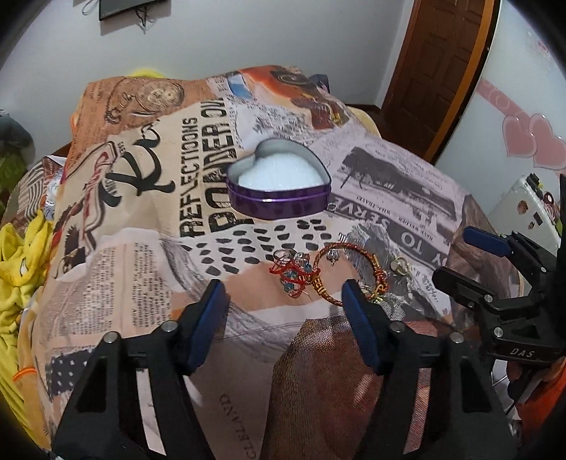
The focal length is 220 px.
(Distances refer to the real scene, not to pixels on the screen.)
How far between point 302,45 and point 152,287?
1.667 m

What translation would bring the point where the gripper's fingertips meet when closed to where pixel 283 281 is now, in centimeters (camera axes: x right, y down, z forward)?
(0.0, 0.6, 3.0)

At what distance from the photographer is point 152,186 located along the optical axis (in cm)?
20.7

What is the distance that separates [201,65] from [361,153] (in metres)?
1.270

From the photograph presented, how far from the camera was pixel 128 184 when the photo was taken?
0.189 m

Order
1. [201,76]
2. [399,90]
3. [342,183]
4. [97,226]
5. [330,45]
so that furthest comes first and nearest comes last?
1. [399,90]
2. [330,45]
3. [201,76]
4. [342,183]
5. [97,226]

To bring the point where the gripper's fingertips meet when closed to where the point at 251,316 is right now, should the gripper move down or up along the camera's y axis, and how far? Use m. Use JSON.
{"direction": "down", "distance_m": 0.020}

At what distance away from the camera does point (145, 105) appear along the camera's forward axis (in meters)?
0.367

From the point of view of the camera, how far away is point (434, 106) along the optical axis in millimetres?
1282

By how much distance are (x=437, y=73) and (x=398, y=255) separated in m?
1.953

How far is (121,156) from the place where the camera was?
20.7 centimetres

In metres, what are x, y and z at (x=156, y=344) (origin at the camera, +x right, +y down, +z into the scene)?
(-0.049, 0.045, 0.064)

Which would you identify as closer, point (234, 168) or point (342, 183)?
point (234, 168)

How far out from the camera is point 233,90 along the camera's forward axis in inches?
21.83

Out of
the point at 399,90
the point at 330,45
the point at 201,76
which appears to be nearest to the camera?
the point at 201,76

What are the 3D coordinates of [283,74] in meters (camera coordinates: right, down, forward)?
(-0.002, -0.513, 0.596)

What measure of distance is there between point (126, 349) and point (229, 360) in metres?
0.056

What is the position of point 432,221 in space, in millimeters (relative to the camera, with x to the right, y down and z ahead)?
(169, -8, 206)

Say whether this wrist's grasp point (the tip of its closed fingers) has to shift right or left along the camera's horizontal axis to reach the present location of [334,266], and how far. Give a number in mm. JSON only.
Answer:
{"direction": "right", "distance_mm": 42}

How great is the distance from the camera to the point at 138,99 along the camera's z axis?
1.188ft

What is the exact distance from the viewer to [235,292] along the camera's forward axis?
0.138 metres

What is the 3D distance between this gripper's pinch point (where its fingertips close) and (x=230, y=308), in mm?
36

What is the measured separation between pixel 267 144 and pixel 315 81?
1343mm

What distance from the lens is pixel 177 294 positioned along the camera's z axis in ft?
0.413

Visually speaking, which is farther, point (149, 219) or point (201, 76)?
point (201, 76)

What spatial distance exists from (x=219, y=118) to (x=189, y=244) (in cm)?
21.8

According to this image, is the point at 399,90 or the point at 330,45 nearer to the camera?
the point at 330,45
